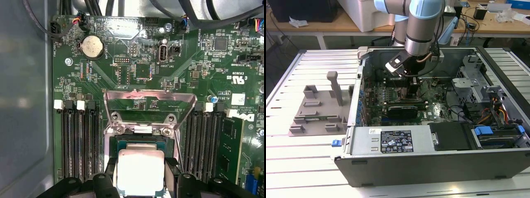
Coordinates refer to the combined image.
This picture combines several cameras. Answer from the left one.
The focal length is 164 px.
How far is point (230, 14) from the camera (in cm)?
16.8
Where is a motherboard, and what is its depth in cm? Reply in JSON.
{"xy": [124, 70], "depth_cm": 16.2}
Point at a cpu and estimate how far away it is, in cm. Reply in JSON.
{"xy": [141, 171], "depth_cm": 15.1}
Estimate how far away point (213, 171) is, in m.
0.17
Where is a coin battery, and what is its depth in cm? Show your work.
Pixel: (92, 45)
Endpoints: (84, 38), (100, 54)
Size in pixels = √((100 − 84)² + (54 − 38)²) = 23 px
True size ≈ 2.1 cm
Depth = focal length × true size / size in pixels = 164 × 2.1 / 23 = 15.0 cm
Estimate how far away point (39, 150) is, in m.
0.15
